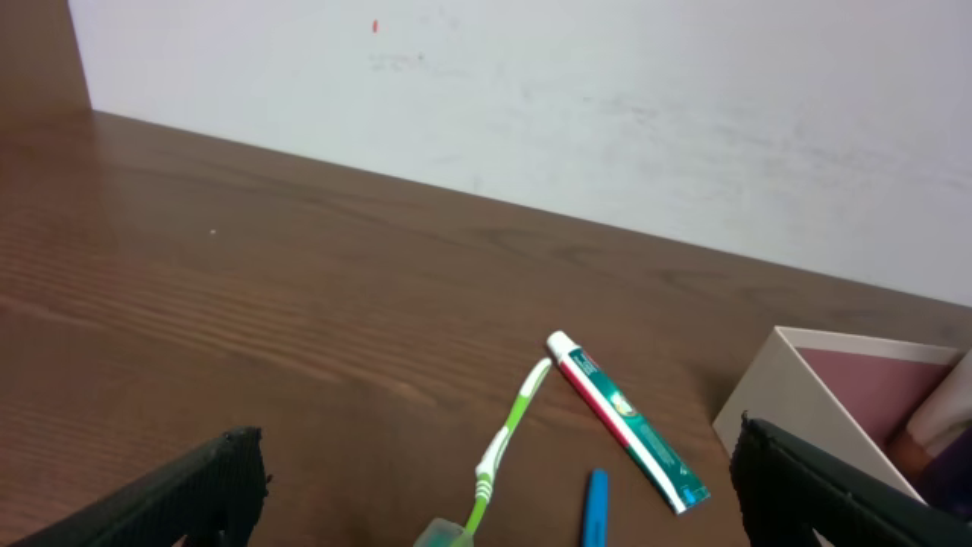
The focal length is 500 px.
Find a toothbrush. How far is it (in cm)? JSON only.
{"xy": [488, 468], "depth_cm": 27.7}
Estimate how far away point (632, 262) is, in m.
0.549
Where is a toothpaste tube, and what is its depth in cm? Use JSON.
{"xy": [670, 473], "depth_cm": 29.5}
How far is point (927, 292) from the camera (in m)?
0.620
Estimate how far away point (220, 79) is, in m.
0.591
